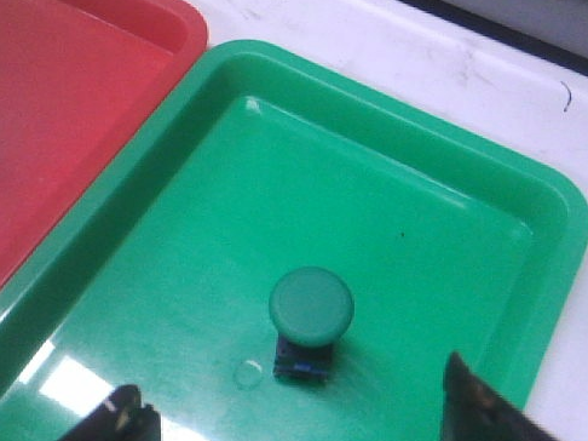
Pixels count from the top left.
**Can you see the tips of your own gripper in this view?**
Yes, two dark gripper tips show at the bottom edge.

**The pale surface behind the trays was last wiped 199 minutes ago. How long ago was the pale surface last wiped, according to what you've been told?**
It was last wiped 199 minutes ago.

**How far across, left or right, is the green tray at (410, 202) from the jaws? Use millimetres. Digits only. Use signs: + is right.**
74

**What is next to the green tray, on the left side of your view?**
A red tray.

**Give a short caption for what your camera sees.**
Round green-topped object with a dark base in a green tray

